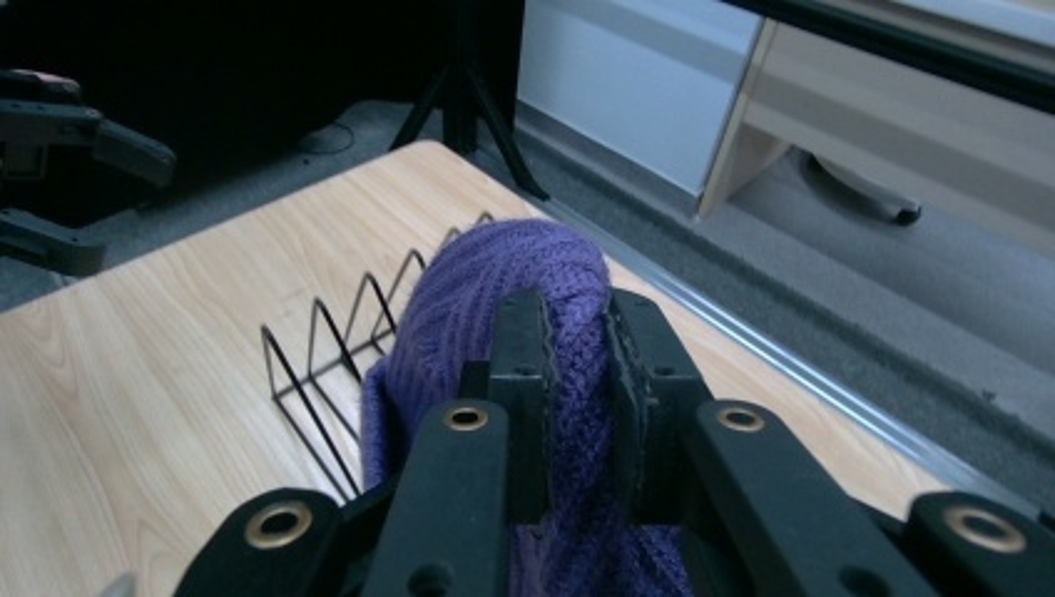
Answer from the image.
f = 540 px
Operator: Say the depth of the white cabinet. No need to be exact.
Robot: 147 centimeters
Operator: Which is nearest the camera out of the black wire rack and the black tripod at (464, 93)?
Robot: The black wire rack
